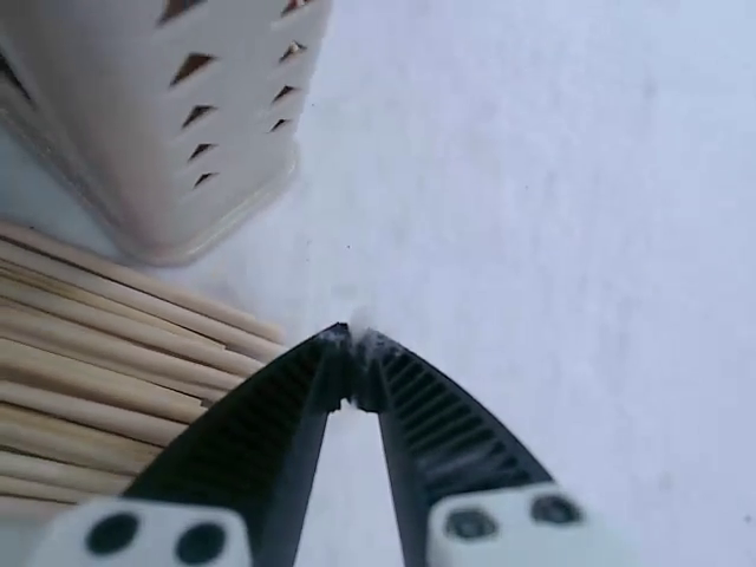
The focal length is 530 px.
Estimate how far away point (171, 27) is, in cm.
9.0
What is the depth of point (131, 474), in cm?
15.9
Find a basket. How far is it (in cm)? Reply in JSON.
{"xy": [176, 118], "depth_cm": 11.5}
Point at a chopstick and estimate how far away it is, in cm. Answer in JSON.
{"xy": [95, 378], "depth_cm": 16.2}
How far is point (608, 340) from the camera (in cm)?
21.1
